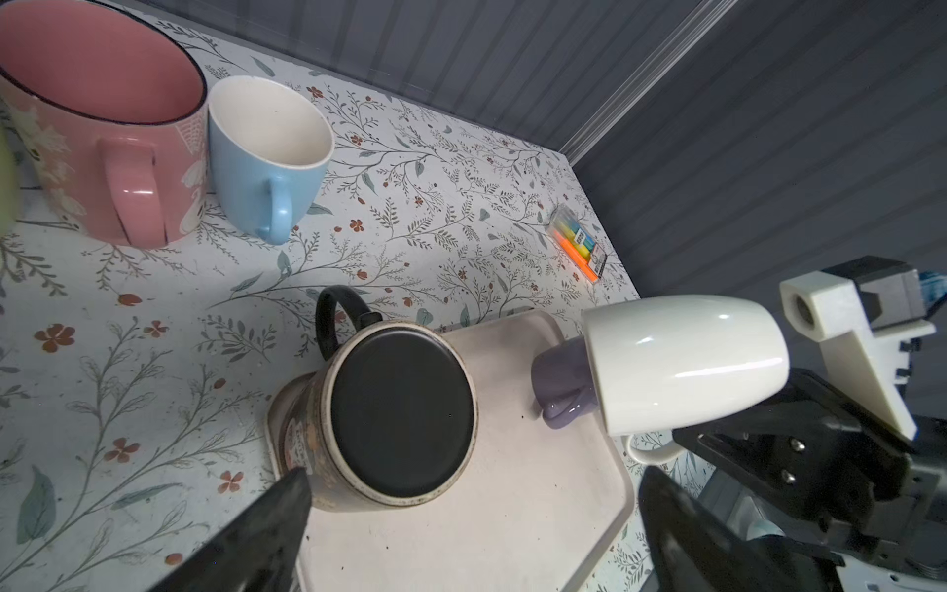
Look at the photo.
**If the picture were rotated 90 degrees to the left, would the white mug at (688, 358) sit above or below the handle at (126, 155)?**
Above

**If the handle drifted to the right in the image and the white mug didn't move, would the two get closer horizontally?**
Yes

